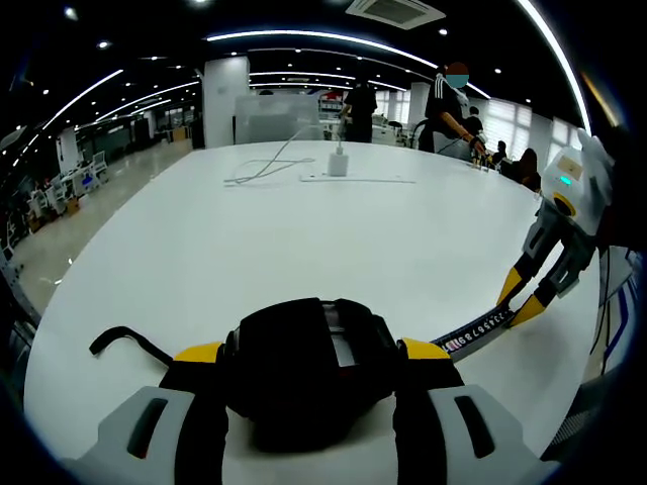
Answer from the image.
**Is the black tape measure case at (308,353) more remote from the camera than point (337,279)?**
No.

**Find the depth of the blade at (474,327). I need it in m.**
0.143 meters.

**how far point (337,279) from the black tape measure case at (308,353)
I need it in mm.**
151 millimeters.

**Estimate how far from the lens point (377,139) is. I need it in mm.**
3192 millimeters.

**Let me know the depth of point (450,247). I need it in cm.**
27.7 centimeters.

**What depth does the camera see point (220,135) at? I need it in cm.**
384.4 centimeters.

